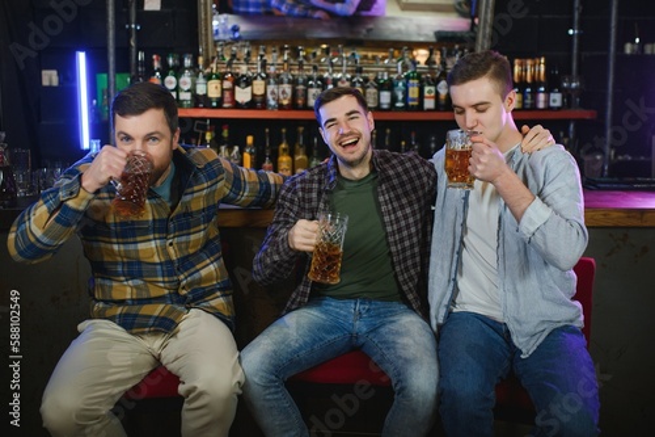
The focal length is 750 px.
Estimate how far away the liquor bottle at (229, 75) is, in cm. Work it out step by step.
Opposite edges: (231, 49), (230, 108)
Real span ≈ 33.8 cm
Span in pixels = √((231 - 230)² + (108 - 49)²) = 59 px
Distance = focal length · real span / span in pixels = 750 · 33.8 / 59 = 429.7 cm
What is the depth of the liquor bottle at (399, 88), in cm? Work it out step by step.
Opposite edges: (399, 61), (399, 110)
Real span ≈ 29.5 cm
Span in pixels = 110 - 61 = 49 px
Distance = focal length · real span / span in pixels = 750 · 29.5 / 49 = 451.5 cm
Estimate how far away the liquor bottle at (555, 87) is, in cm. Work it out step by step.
Opposite edges: (555, 66), (556, 109)
Real span ≈ 26.1 cm
Span in pixels = √((556 - 555)² + (109 - 66)²) = 43 px
Distance = focal length · real span / span in pixels = 750 · 26.1 / 43 = 455.2 cm
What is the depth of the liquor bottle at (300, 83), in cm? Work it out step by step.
Opposite edges: (299, 57), (300, 109)
Real span ≈ 30.5 cm
Span in pixels = √((300 - 299)² + (109 - 57)²) = 52 px
Distance = focal length · real span / span in pixels = 750 · 30.5 / 52 = 439.9 cm
